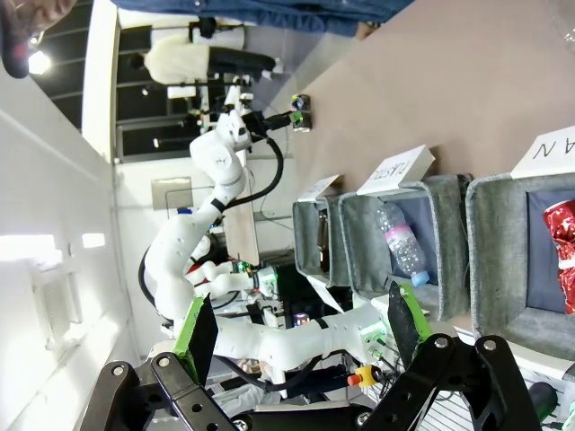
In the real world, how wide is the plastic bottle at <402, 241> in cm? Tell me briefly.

Looks like 5.0 centimeters.

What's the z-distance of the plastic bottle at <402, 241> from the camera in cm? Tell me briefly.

It's about 56.7 centimeters away.

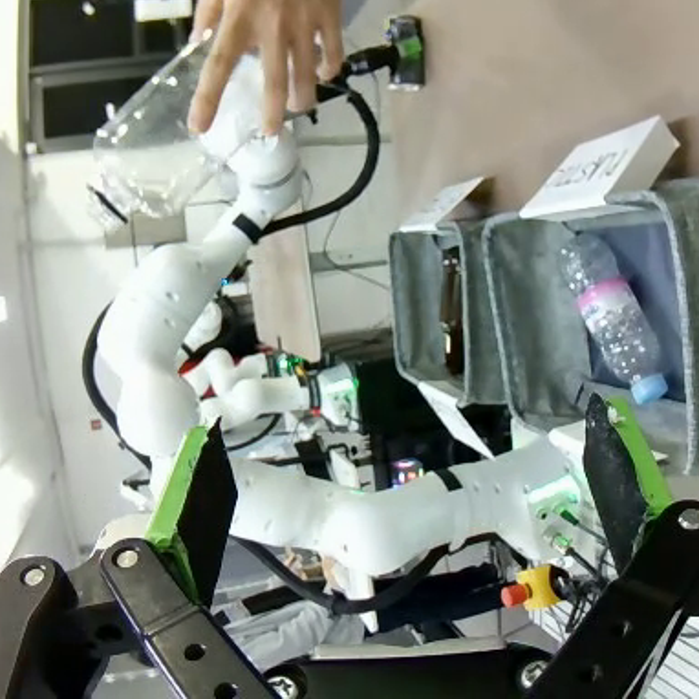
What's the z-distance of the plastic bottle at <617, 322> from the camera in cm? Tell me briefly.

It's about 56.6 centimeters away.

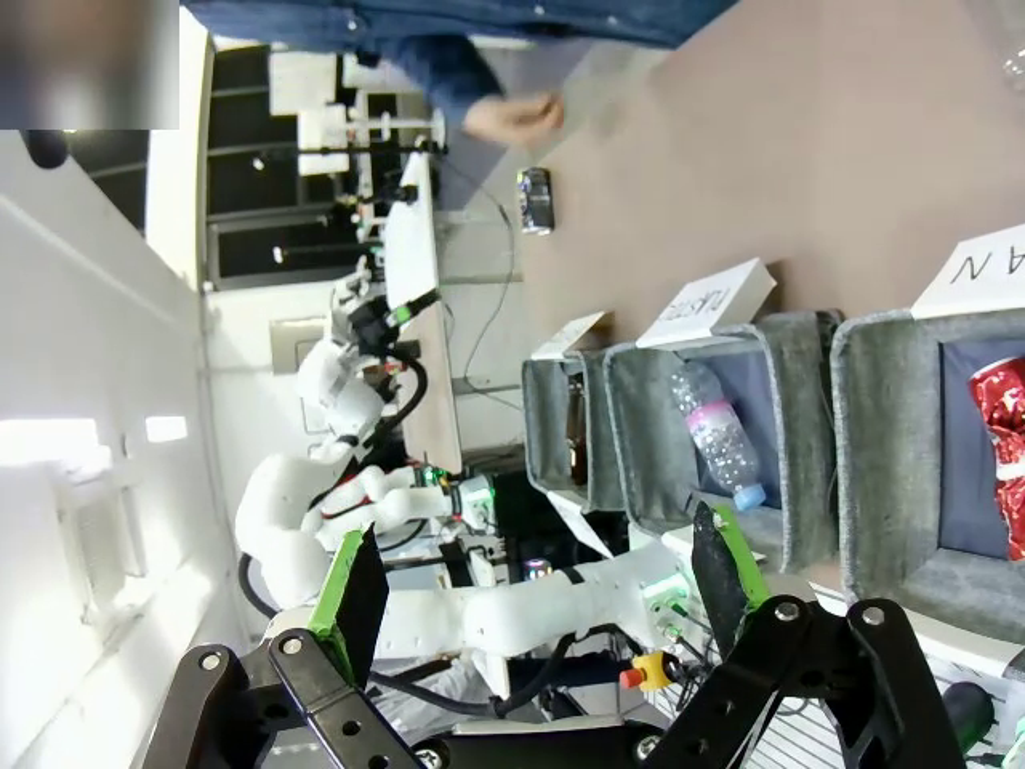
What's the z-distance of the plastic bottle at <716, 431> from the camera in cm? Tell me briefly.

It's about 56.6 centimeters away.

